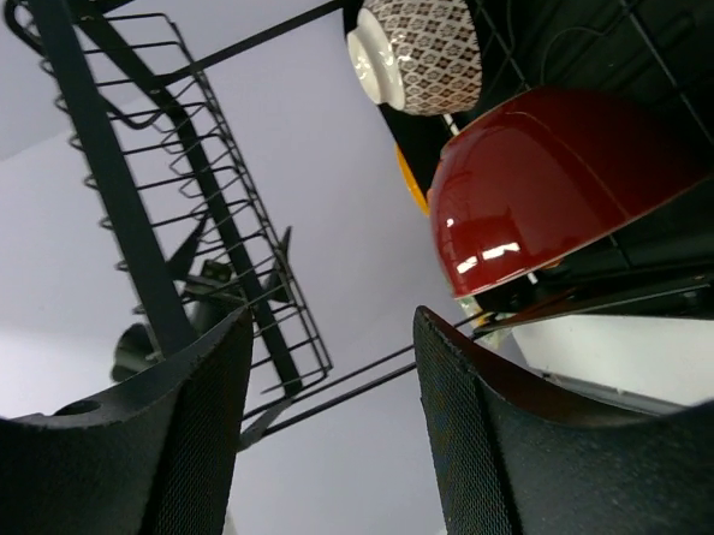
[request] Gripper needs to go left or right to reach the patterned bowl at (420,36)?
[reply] right
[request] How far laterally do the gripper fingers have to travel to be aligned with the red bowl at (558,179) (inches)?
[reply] right: 3.2 in
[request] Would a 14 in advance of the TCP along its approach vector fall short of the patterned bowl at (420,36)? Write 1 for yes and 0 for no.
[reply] 0
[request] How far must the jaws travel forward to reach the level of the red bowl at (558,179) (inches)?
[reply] 1.9 in
